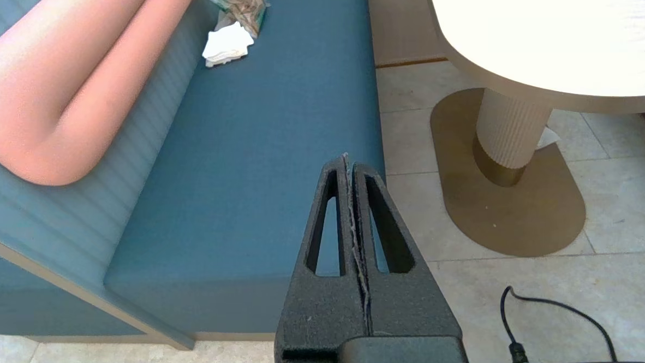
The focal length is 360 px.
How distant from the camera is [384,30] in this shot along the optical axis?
4.869 ft

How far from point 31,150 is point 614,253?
128.9 centimetres

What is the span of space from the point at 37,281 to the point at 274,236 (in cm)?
49.3

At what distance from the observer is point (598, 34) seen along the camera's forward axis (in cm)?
37.6

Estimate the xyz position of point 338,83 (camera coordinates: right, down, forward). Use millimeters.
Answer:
(39, -243, 882)

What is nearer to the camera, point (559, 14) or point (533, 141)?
point (559, 14)

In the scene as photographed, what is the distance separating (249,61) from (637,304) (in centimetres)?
116.1

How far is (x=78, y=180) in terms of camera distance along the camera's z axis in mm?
620

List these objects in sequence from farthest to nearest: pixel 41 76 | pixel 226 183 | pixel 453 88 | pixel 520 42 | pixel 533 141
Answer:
pixel 453 88 → pixel 533 141 → pixel 226 183 → pixel 41 76 → pixel 520 42

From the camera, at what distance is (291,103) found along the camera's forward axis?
34.11 inches

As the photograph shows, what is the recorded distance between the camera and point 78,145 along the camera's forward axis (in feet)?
1.972

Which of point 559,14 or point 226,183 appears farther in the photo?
point 226,183

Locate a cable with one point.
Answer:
(563, 305)

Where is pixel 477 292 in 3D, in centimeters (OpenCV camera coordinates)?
(40.0, 28.6, 92.0)

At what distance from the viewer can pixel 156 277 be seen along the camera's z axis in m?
0.653

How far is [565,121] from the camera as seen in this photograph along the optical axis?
3.940 feet

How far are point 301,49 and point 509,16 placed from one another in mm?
674

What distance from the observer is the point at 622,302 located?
857mm
